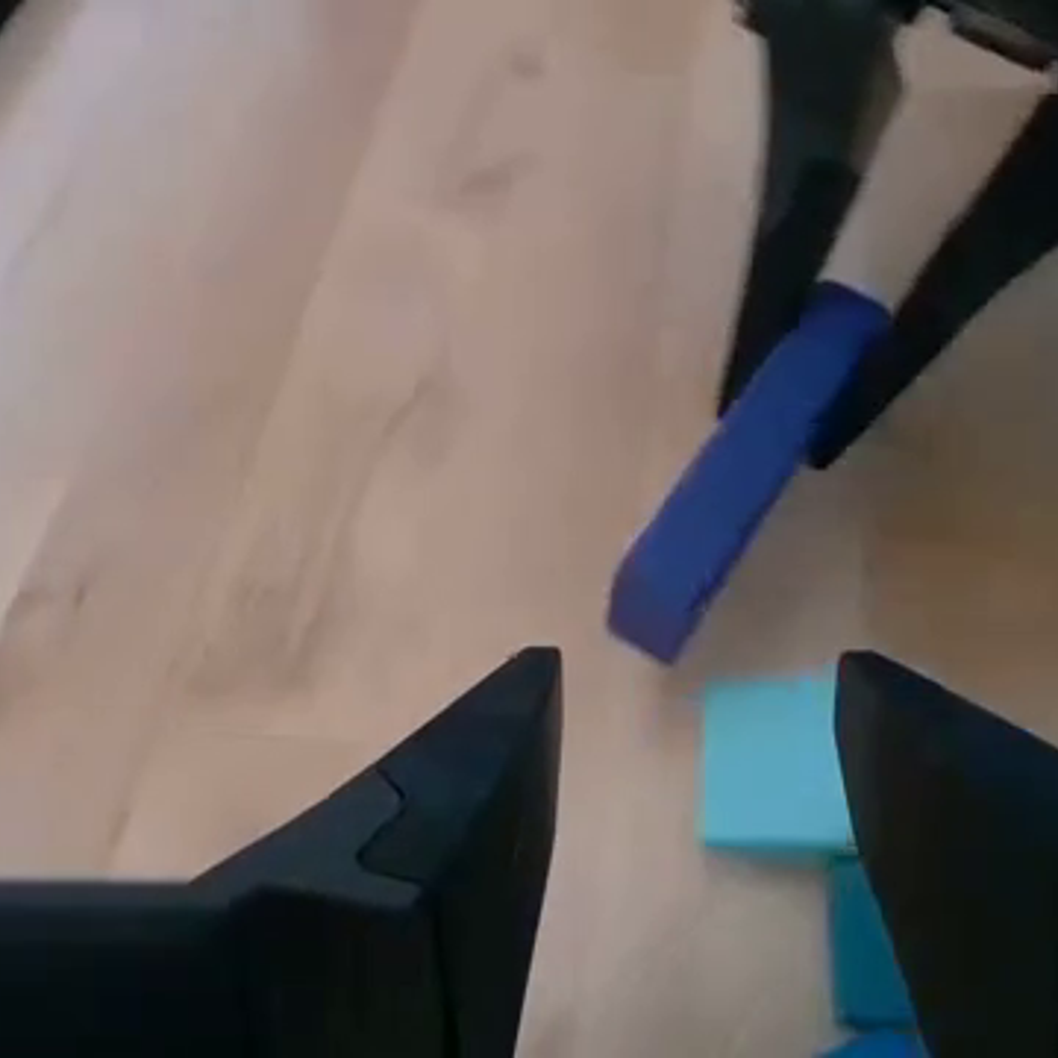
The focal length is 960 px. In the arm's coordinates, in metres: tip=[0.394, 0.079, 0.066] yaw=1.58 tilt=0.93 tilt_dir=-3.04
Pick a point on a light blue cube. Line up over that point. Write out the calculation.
Light blue cube: at (774, 800)
Spot straight below the gripper: (723, 834)
Error right in the picture ~ 0.008 m
Error up in the picture ~ 0.005 m
Picture right, in the arm's axes = (cos(yaw), sin(yaw)) = (cos(1.58), sin(1.58)) = (-0.009, 1.000)
Picture up, in the arm's axes = (-sin(yaw), cos(yaw)) = (-1.000, -0.009)
Move = error right * picture right + error up * picture up = 0.008 * (-0.009, 1.000) + 0.005 * (-1.000, -0.009) = (-0.005, 0.008) m
Target = tip + move = (0.394, 0.079) + (-0.005, 0.008) = (0.389, 0.087) m
Distance to move = sqrt((-0.005)**2 + 0.008**2) = 0.009 m
Lined up before the move (within 0.02 m)? 0.009 < 0.02, so yes
